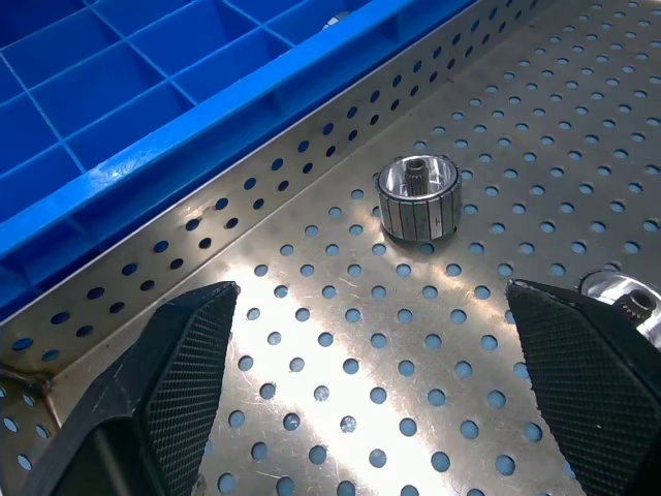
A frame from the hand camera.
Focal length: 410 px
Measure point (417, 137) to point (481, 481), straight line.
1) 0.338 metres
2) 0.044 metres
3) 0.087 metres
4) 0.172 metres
4) 0.172 metres

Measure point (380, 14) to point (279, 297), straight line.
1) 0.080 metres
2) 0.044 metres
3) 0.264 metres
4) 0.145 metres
4) 0.145 metres

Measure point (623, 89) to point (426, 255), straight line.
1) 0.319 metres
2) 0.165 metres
2) 0.165 metres

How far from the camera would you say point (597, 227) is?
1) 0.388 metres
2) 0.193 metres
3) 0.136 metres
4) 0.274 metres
2) 0.193 metres

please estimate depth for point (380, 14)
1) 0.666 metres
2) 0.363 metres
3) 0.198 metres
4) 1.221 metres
3) 0.198 metres

